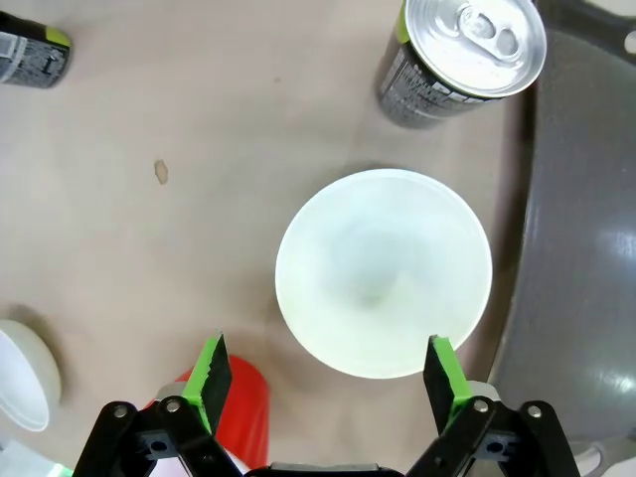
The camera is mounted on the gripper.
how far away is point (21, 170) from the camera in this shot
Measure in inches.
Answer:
The camera is 9 inches from point (21, 170).
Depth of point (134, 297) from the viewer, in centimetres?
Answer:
25 centimetres from the camera.
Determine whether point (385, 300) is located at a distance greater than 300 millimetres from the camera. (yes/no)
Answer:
No
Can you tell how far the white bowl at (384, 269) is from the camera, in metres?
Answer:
0.23 metres from the camera.
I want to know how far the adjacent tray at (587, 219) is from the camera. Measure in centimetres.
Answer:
Approximately 21 centimetres.
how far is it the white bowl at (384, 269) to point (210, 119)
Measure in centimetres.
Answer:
The distance is about 15 centimetres.
